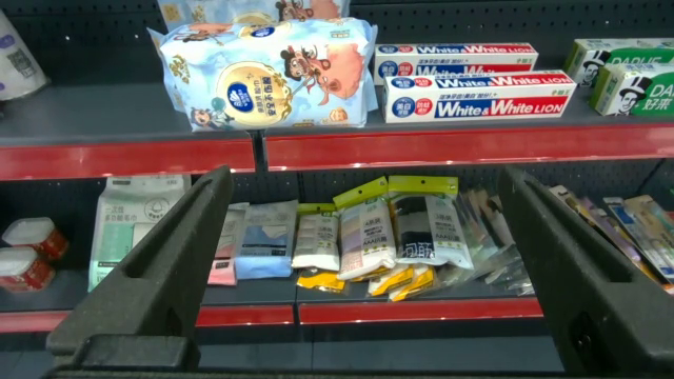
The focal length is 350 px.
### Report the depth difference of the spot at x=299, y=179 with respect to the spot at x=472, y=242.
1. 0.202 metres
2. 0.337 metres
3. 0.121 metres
3

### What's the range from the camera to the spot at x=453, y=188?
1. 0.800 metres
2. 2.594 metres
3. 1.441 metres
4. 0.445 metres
1

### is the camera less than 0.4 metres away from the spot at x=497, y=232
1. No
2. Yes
1

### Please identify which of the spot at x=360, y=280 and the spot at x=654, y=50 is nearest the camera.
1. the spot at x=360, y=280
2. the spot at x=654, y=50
2

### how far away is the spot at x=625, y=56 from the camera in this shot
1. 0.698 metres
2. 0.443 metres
2

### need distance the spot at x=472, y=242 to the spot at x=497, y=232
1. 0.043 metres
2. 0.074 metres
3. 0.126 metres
2

